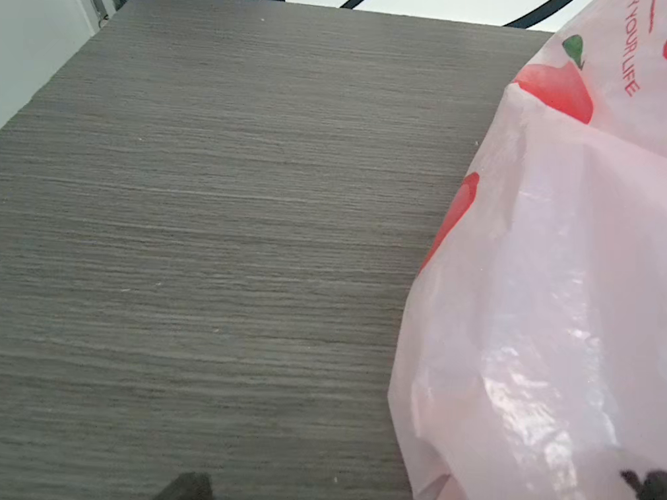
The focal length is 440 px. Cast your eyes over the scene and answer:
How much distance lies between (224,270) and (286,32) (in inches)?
8.94

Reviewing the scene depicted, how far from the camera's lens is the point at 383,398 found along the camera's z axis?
0.173 meters

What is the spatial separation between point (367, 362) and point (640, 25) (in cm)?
15.9

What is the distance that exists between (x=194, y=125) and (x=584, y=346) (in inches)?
10.14

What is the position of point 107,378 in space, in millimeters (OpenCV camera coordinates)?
(-83, 46, 187)

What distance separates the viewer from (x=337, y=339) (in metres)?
0.190

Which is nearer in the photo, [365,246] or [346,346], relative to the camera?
[346,346]

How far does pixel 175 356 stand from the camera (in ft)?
0.625

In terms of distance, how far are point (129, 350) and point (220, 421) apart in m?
0.049

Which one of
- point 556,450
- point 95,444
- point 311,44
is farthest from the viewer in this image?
point 311,44

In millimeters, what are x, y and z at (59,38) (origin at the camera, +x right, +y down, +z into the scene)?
(-207, -154, 390)

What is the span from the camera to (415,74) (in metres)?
0.326

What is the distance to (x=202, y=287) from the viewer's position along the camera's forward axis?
0.212 m

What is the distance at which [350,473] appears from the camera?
0.514ft

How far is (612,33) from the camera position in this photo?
0.156 metres

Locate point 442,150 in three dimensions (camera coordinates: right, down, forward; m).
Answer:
(0.069, -0.058, 0.268)

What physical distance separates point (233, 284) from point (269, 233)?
3.3 cm

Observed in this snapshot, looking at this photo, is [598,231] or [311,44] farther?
[311,44]

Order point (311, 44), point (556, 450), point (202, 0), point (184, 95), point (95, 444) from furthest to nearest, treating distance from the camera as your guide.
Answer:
point (202, 0) > point (311, 44) > point (184, 95) > point (95, 444) > point (556, 450)

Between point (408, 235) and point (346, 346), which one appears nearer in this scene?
point (346, 346)

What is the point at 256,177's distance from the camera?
258 millimetres

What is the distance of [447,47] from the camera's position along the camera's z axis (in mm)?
352
